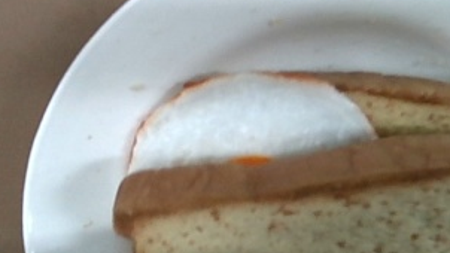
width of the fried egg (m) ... 0.03
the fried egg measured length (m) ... 0.07
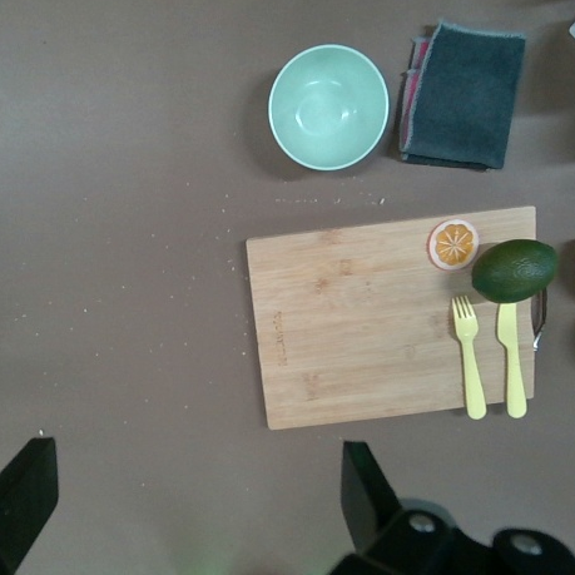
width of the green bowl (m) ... 0.12
